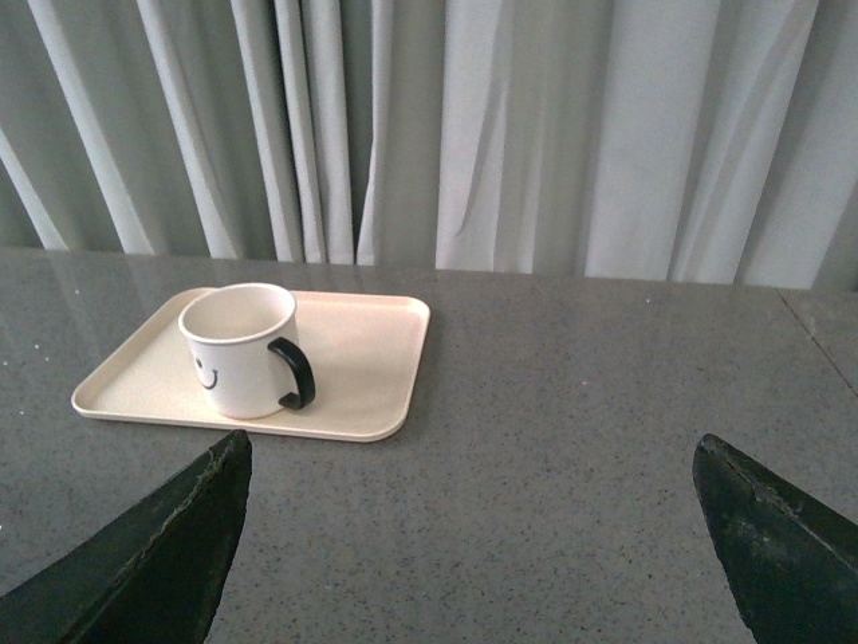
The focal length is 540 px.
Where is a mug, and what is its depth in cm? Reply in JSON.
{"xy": [239, 372], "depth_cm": 43.2}
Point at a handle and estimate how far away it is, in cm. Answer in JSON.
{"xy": [287, 349], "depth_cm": 42.8}
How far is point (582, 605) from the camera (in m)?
0.32
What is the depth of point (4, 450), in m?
0.44
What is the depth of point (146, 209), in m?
0.74
